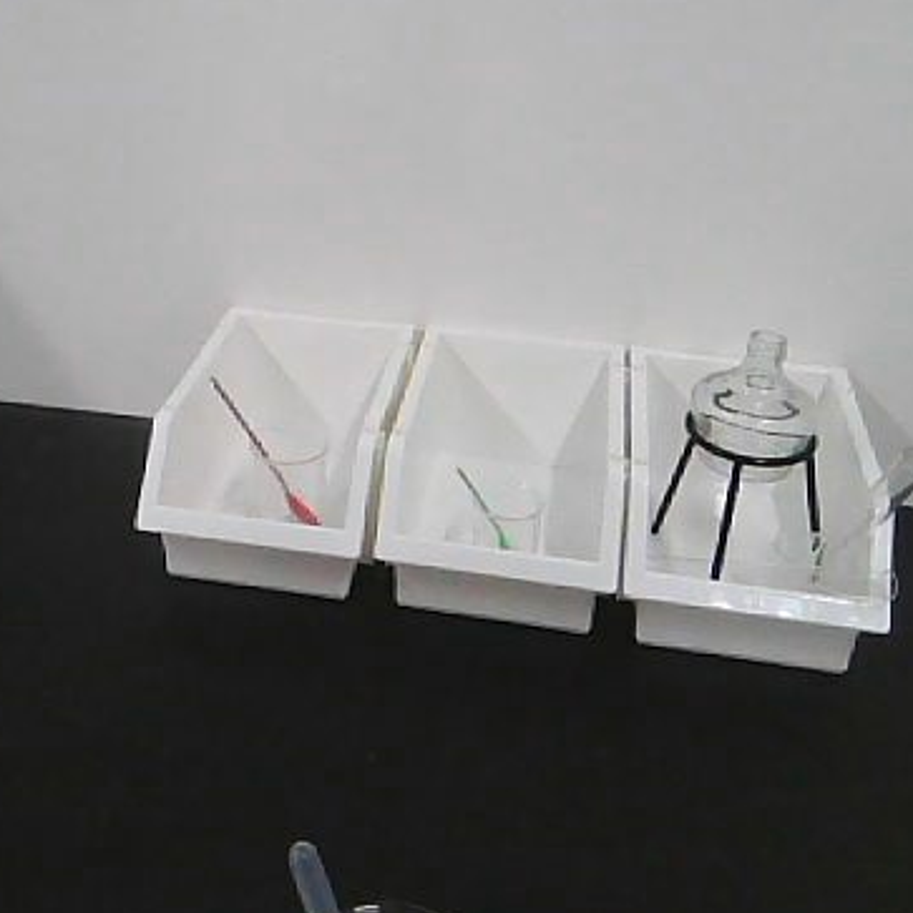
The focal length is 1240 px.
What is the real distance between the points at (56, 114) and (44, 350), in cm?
21.1
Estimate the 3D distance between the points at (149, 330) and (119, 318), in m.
0.028
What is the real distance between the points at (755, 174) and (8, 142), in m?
0.574
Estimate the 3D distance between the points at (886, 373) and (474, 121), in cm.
36.0
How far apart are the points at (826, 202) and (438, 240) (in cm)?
28.0
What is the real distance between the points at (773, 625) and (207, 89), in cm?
55.1
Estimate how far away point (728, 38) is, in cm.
85.2
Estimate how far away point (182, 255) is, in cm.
100.8
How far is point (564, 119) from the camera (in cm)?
89.4
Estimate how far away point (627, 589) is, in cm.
77.0
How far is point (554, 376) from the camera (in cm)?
95.8
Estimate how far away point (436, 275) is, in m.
0.964
